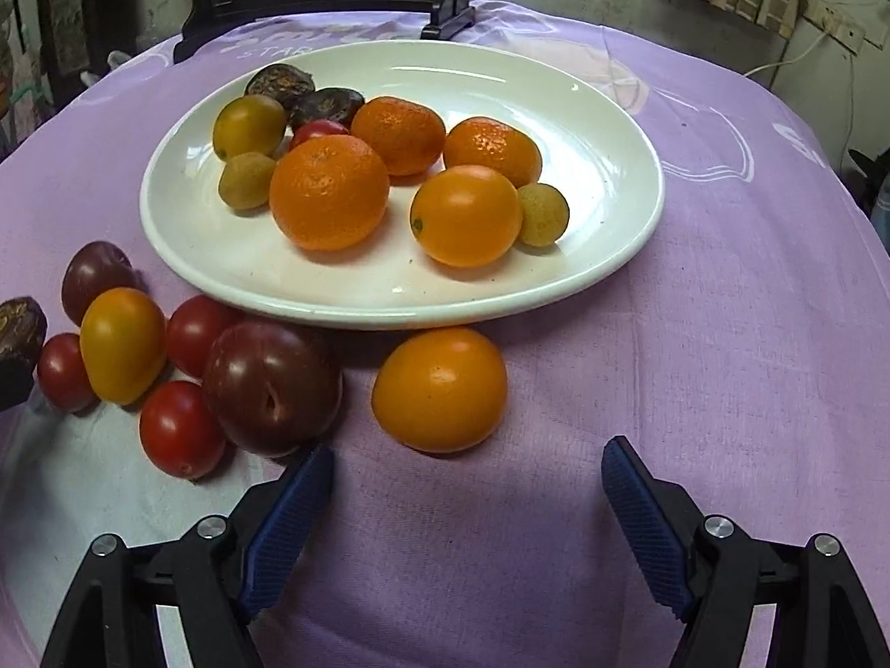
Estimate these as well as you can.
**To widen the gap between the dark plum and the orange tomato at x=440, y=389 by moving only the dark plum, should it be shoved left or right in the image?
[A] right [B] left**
B

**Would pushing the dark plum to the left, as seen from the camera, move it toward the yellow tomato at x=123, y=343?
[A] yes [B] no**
A

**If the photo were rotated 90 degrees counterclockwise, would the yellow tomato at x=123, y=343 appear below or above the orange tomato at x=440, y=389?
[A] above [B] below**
B

